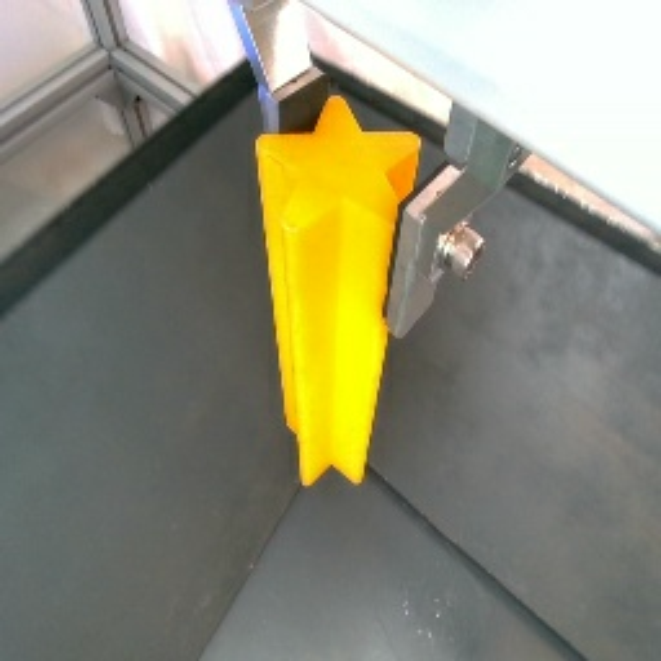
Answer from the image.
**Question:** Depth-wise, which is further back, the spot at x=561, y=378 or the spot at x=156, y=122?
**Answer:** the spot at x=156, y=122

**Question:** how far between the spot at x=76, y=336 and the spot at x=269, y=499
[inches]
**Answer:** approx. 6.5 inches

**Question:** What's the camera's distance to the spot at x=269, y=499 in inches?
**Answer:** approx. 12.7 inches

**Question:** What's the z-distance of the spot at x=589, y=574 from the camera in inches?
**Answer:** approx. 11.2 inches

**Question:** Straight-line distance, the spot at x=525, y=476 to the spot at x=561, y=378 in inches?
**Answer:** approx. 2.4 inches

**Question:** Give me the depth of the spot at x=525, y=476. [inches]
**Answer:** approx. 11.7 inches

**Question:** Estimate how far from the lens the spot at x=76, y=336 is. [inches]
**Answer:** approx. 9.3 inches

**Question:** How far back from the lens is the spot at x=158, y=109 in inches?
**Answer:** approx. 25.2 inches

